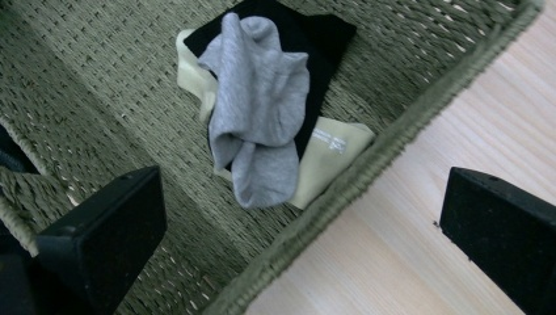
Query: The pale yellow-green cloth at (328,158): less than 90 mm from camera?
Result: no
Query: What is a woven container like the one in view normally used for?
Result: It is normally used for storing or carrying things such as laundry.
Query: Would pixel (405,183) be more than 140 mm from the camera in this shot?
Result: yes
Query: Which is more close to camera, pixel (491,209) or pixel (304,168)?
Result: Pixel (491,209) is closer.
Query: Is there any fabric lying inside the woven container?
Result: Yes, there is.
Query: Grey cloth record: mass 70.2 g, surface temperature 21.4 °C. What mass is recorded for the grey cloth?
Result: The recorded mass of the grey cloth is 70.2 g.
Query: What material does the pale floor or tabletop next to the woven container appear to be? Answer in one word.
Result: Wood
